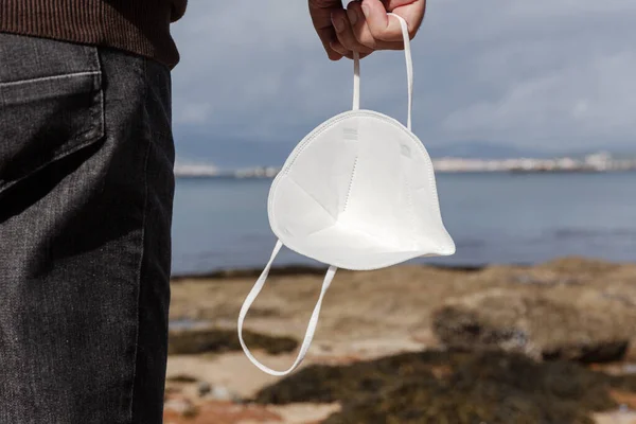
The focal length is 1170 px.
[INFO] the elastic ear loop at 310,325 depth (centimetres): 89
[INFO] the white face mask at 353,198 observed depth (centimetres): 98
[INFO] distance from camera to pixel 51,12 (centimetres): 78
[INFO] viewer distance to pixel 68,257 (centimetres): 80
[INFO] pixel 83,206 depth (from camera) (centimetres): 79
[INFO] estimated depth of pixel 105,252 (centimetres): 81
